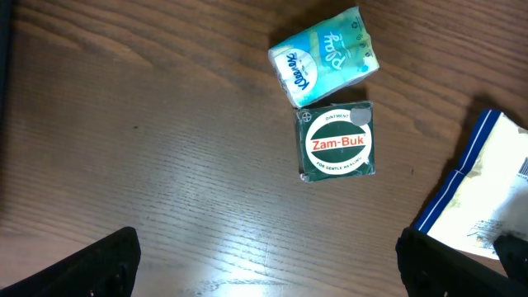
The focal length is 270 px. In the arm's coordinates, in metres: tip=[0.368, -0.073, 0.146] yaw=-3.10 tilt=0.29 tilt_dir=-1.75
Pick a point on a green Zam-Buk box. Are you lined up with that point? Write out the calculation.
Green Zam-Buk box: pixel (334, 129)
Going straight down, the gripper lands at: (254, 156)
Error right in the picture ≈ 0.066 m
Error up in the picture ≈ 0.028 m
Picture right, in the arm's axes = (cos(yaw), sin(yaw)) = (cos(-3.10), sin(-3.10)) = (-0.999, -0.042)
Picture up, in the arm's axes = (-sin(yaw), cos(yaw)) = (0.042, -0.999)
Move = error right × picture right + error up × picture up = 0.066 × (-0.999, -0.042) + 0.028 × (0.042, -0.999) = (-0.065, -0.031) m
New position = tip + move = (0.368, -0.073) + (-0.065, -0.031) = (0.303, -0.104) m
Distance to move = √((-0.065)² + (-0.031)²) = 0.072 m
Lined up (within 0.02 m)? 0.072 ≥ 0.02, so no
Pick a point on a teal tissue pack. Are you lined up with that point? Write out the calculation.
Teal tissue pack: pixel (323, 58)
Going straight down, the gripper lands at: (254, 156)
Error right in the picture ≈ 0.052 m
Error up in the picture ≈ 0.083 m
Picture right, in the arm's axes = (cos(yaw), sin(yaw)) = (cos(-3.10), sin(-3.10)) = (-0.999, -0.042)
Picture up, in the arm's axes = (-sin(yaw), cos(yaw)) = (0.042, -0.999)
Move = error right × picture right + error up × picture up = 0.052 × (-0.999, -0.042) + 0.083 × (0.042, -0.999) = (-0.048, -0.085) m
New position = tip + move = (0.368, -0.073) + (-0.048, -0.085) = (0.320, -0.158) m
Distance to move = √((-0.048)² + (-0.085)²) = 0.098 m
Lined up (within 0.02 m)? 0.098 ≥ 0.02, so no
